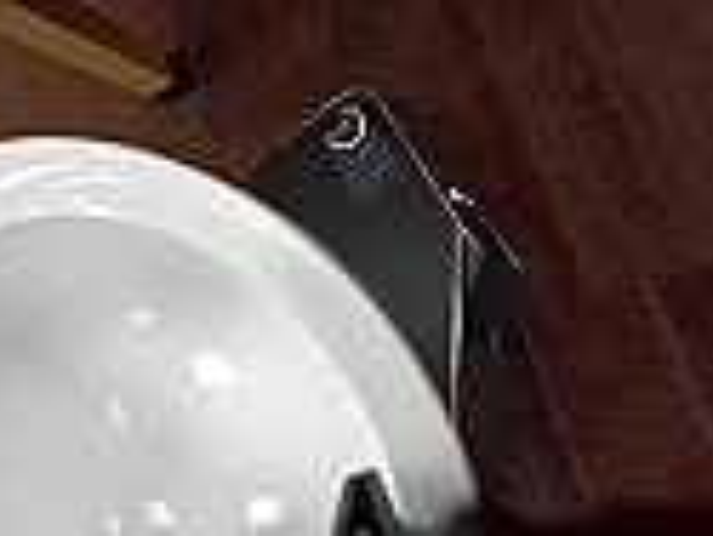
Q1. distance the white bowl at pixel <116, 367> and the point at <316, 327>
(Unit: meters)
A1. They're about 0.076 meters apart.

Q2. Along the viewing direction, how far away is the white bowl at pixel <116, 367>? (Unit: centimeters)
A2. Approximately 17.7 centimeters.

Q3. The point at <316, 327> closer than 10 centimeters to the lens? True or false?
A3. false

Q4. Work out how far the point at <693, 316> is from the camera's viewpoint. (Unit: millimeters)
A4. Its depth is about 750 millimeters.

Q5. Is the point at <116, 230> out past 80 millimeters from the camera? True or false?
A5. true

